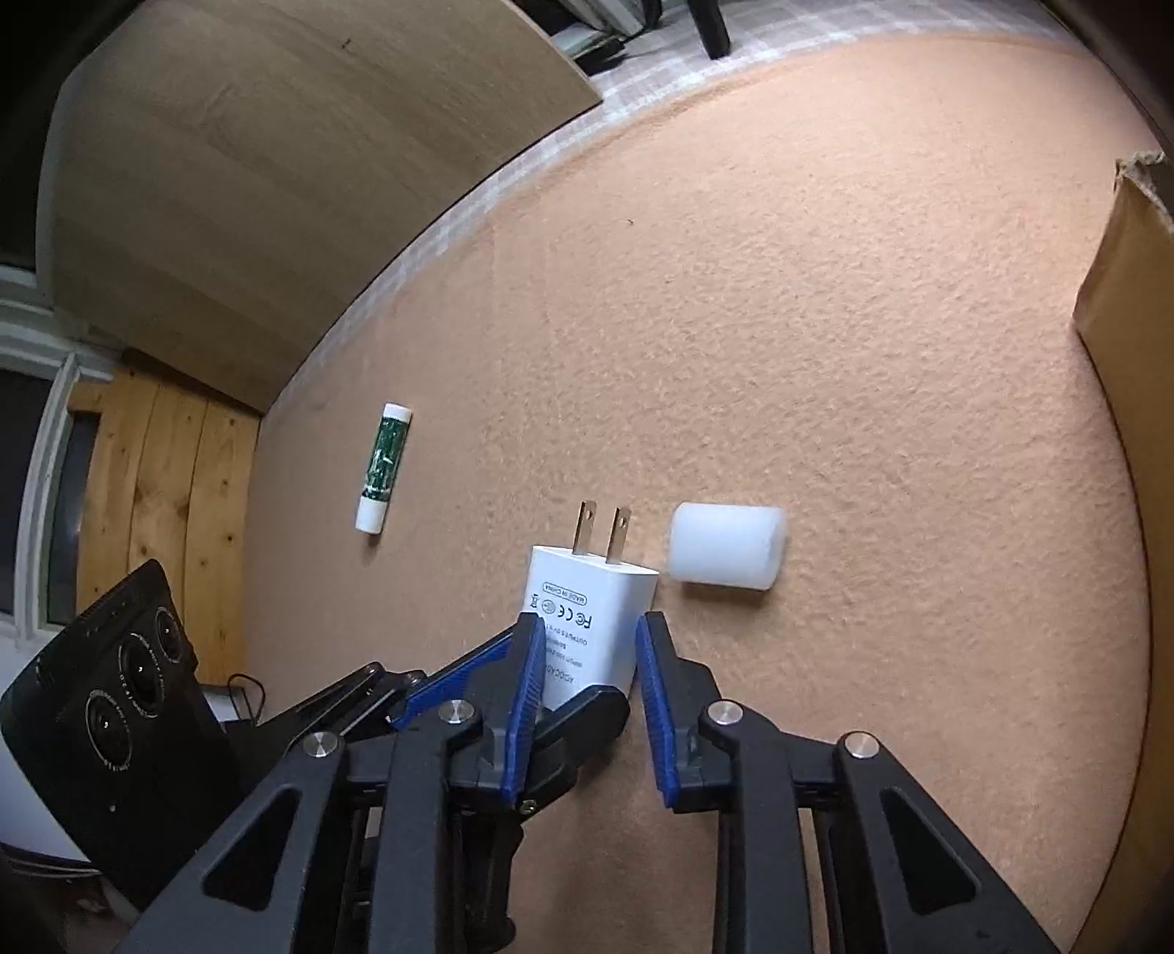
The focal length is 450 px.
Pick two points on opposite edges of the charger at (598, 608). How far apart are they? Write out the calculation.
Real size: about 3.5 cm
Edges: (524, 596), (639, 616)
Size in pixels = sqrt((639 - 524)^2 + (616 - 596)^2) = 117 px
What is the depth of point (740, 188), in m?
0.134
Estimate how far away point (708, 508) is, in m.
0.118
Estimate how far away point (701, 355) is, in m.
0.137
